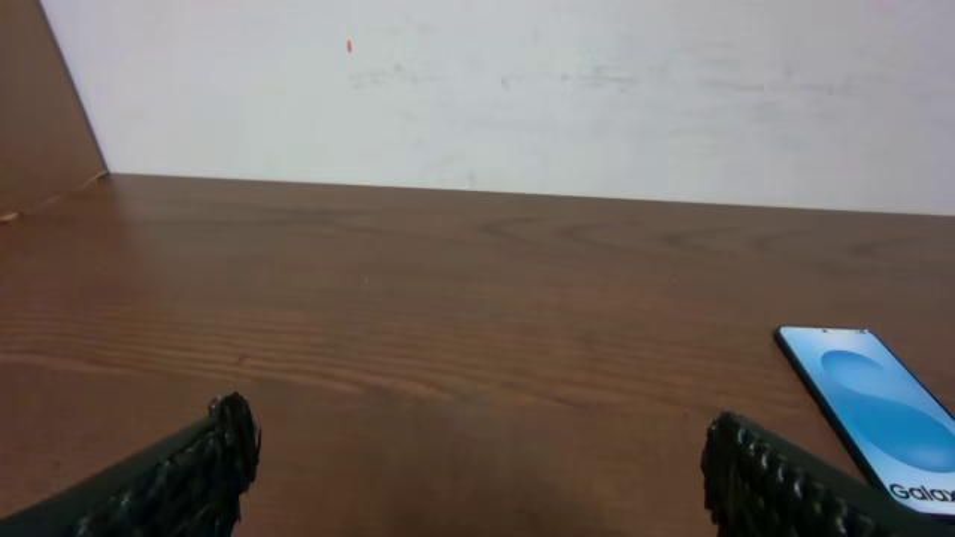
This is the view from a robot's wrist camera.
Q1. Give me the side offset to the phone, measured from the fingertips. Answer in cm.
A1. Right by 25.6cm.

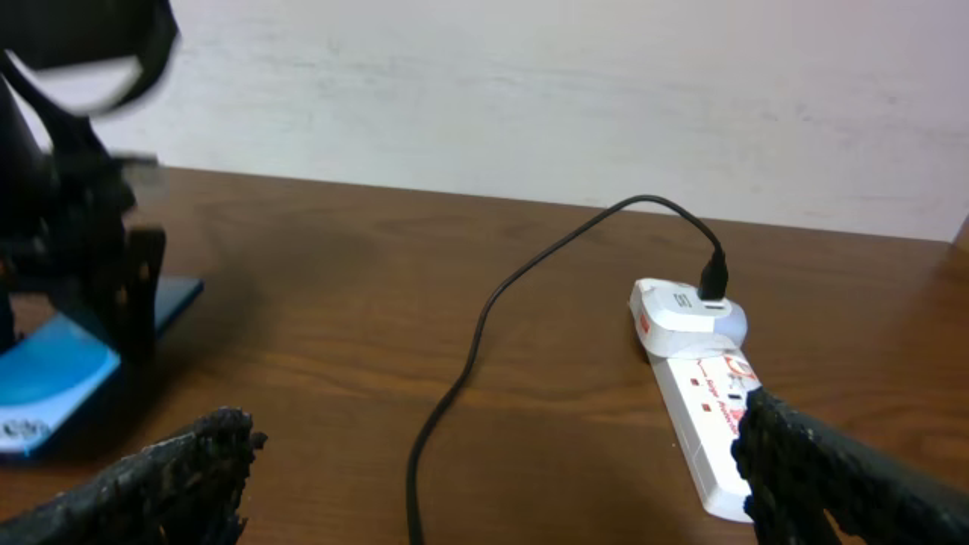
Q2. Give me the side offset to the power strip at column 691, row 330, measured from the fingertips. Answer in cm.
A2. Right by 14.4cm.

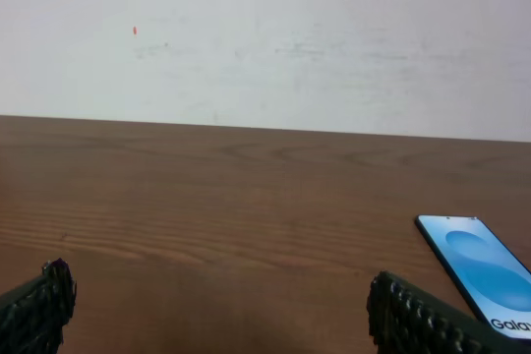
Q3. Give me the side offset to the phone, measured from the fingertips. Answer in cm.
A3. Right by 25.5cm.

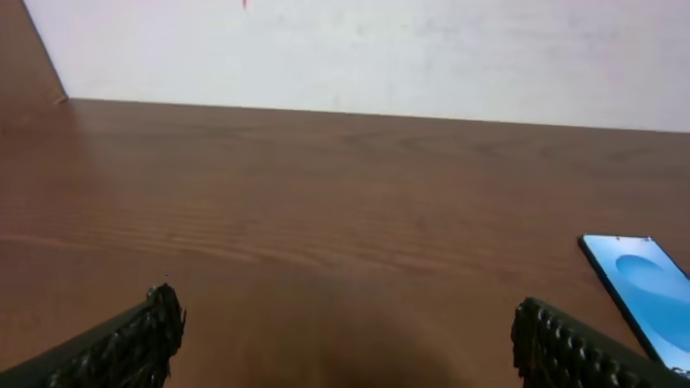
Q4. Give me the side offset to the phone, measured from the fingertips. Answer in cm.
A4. Right by 26.4cm.

